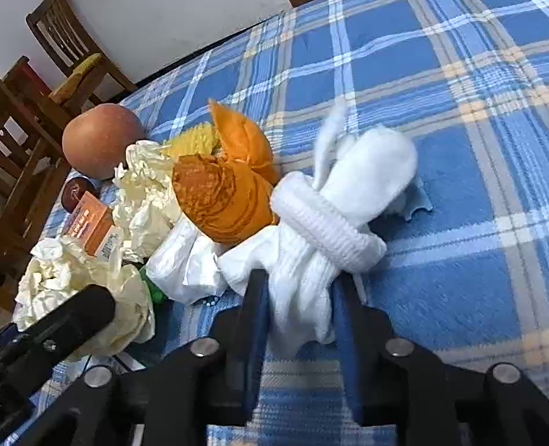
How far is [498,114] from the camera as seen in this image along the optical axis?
139 millimetres

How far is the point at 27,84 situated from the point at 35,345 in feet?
4.460

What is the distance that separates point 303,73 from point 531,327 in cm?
21.2

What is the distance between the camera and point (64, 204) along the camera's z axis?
29.9 cm

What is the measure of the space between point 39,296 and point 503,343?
0.604 feet

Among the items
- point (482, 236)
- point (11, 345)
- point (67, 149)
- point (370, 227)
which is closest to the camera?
point (11, 345)

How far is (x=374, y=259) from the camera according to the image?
0.366 feet

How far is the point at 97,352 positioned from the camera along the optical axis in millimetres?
144

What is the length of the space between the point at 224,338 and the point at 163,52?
74.11 inches

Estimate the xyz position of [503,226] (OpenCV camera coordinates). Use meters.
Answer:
(0.087, 0.003, 0.117)

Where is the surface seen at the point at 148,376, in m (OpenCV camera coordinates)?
(-0.031, 0.038, 0.077)

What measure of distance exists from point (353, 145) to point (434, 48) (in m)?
0.122

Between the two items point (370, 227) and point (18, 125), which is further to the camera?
point (18, 125)

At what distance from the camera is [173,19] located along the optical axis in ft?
4.788

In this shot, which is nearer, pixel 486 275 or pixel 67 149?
pixel 486 275

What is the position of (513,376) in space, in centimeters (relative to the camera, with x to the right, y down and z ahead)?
(5.3, 3.7, 6.3)

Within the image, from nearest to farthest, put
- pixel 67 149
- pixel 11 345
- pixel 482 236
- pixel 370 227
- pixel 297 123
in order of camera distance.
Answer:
pixel 11 345 < pixel 482 236 < pixel 370 227 < pixel 297 123 < pixel 67 149

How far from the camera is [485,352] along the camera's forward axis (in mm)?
100

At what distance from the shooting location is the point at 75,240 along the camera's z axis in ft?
0.512

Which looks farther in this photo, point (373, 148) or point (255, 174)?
point (255, 174)

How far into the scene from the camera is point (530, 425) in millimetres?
51

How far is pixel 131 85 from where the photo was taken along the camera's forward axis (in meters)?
1.713

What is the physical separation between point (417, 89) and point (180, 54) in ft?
5.799
